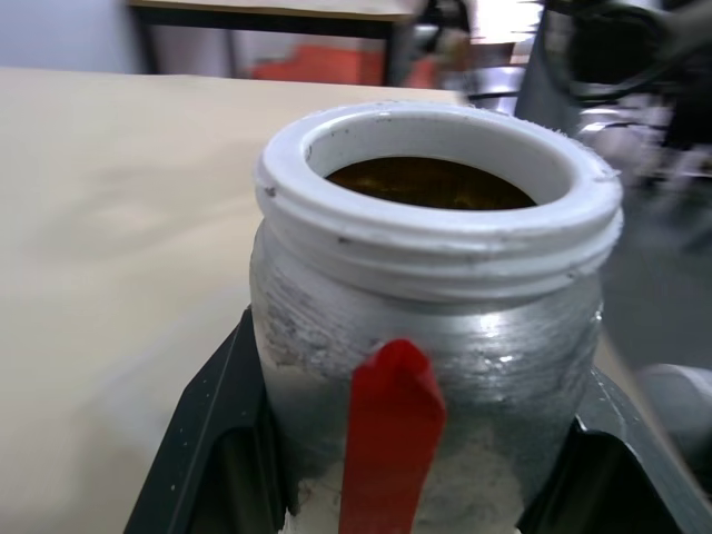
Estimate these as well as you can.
> Under 4 centimetres from the camera, point (475, 137)?
no
> What is the depth value of point (639, 415)? Round it. Don't use digits.
six centimetres
> For this image, is point (523, 409) less than 10 centimetres away from the camera?
yes
> Is point (566, 160) out past 4 centimetres from the camera?
yes
